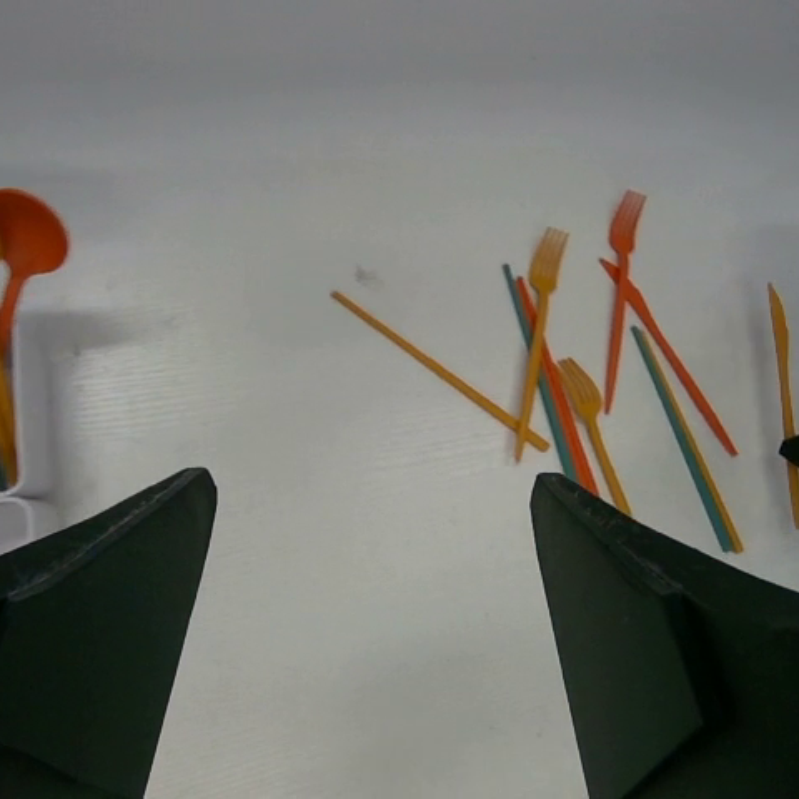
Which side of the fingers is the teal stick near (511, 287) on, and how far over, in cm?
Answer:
8.9 cm right
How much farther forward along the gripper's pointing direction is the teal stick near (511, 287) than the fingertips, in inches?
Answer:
approximately 11.6 in
